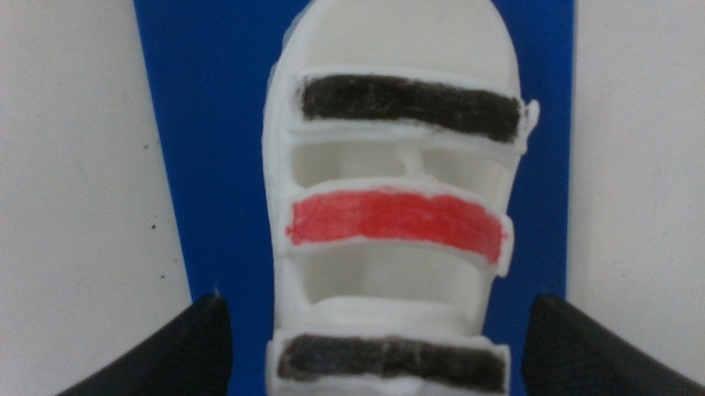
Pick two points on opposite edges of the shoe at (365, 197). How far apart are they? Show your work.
Real size ~ 4.9 cm
Opposite edges: (267, 197), (508, 197)
Size in pixels = 508 - 267 = 241 px
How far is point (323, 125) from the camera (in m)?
0.090
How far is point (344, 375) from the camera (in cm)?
8.2
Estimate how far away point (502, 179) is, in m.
0.097
